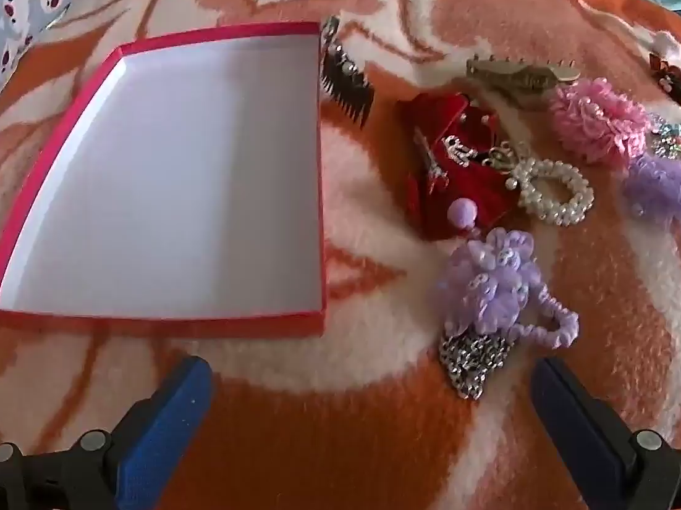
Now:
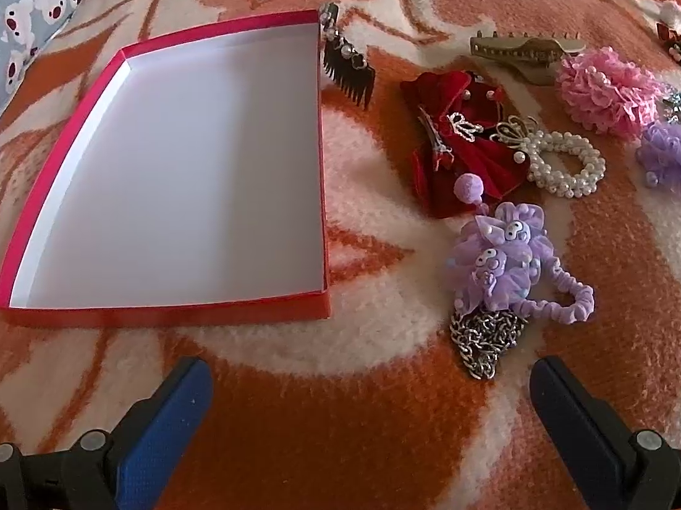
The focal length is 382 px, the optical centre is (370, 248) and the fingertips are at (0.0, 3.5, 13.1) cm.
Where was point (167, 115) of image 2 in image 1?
[164, 121]
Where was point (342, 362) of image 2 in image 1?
[335, 379]
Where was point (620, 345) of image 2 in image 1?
[601, 369]
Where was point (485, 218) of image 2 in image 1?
[477, 244]
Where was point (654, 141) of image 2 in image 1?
[641, 174]
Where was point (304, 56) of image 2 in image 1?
[303, 68]
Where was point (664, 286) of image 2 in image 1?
[644, 314]
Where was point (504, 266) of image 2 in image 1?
[495, 291]
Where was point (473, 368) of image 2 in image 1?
[461, 388]
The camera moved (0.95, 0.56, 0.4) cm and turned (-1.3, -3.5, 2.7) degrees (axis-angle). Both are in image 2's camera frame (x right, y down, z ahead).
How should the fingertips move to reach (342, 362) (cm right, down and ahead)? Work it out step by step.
In image 1: (335, 379)
Lens distortion: small
With the camera's turn undone = (335, 379) rotated by (1.3, 3.5, -2.7) degrees = (365, 370)
Shift in x = 365 - 342 = 23 px
Pixels from centre = 365 - 370 = -5 px
Depth = (focal length * move right - pixels from centre * move ahead) / shift = (382 * 0.95 - (-5) * 0.4) / 23 = (362.9 - (-2)) / 23 = 364.9 / 23 = 15.9 cm
Right of the camera: about -1.2 cm
Down from the camera: about 4.9 cm
Offset = (right, down, depth) - fingertips = (-1.2, 4.9, 15.9) - (0.0, 3.5, 13.1) = (-1.2, 1.4, 2.8) cm
Is that point where the fingertips would close? no
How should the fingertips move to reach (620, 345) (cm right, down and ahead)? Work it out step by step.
In image 1: (601, 369)
Lens distortion: significant, but it mostly cancels in the depth
With the camera's turn undone = (601, 369) rotated by (1.3, 3.5, -2.7) degrees = (638, 352)
Shift in x = 638 - 620 = 18 px
Pixels from centre = 638 - 370 = 268 px
Depth = (focal length * move right - pixels from centre * move ahead) / shift = (382 * 0.95 - 268 * 0.4) / 18 = (362.9 - 107.2) / 18 = 255.7 / 18 = 14.2 cm
Right of the camera: about 11.3 cm
Down from the camera: about 4.4 cm
Offset = (right, down, depth) - fingertips = (11.3, 4.4, 14.2) - (0.0, 3.5, 13.1) = (11.3, 0.9, 1.1) cm
Is that point where the fingertips would close? no
